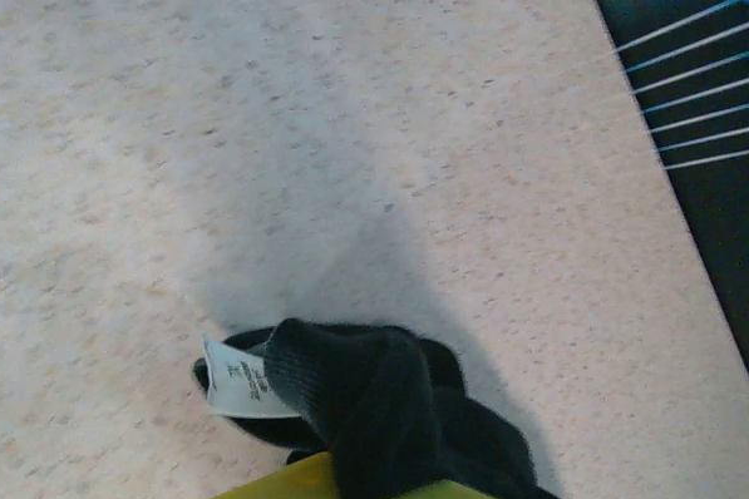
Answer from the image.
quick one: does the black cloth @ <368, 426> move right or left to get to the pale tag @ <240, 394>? left
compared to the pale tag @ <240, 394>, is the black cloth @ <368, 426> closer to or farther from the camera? closer
